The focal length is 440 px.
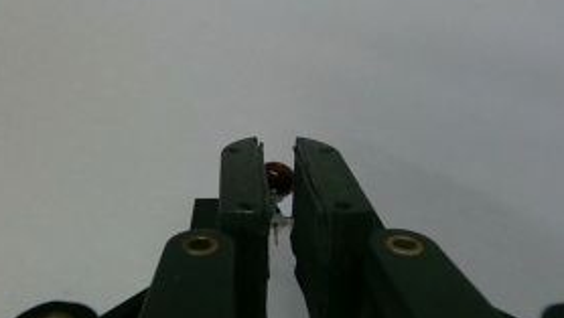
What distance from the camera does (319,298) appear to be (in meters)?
0.08

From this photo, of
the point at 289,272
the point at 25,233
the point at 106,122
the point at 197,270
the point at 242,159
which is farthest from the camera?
the point at 106,122

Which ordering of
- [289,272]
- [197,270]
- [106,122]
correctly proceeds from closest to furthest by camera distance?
[197,270], [289,272], [106,122]

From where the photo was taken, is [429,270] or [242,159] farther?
[242,159]

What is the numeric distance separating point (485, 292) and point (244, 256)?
81 millimetres

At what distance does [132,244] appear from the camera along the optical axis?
13.9 cm

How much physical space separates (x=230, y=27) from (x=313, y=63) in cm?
4.1

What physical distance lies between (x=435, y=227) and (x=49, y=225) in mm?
125

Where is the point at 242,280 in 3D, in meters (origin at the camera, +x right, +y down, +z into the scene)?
(-0.007, 0.021, 0.077)

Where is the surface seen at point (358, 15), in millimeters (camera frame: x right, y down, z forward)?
(30, -58, 180)

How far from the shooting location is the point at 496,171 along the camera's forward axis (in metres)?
0.14

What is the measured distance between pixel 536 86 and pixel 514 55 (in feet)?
0.05

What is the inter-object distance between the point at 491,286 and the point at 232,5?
143 millimetres

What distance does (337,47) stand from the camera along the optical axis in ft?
0.56

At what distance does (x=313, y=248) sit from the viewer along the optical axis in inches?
3.28

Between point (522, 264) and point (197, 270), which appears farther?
point (522, 264)

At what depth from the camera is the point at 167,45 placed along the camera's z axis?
18.1 cm

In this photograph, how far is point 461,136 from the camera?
0.15 m

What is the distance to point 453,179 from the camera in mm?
142

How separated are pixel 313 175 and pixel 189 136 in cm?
8.1

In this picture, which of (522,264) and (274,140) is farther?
(274,140)

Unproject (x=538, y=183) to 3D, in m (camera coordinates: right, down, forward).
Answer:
(0.076, 0.007, 0.140)

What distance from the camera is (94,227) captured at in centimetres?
14.3
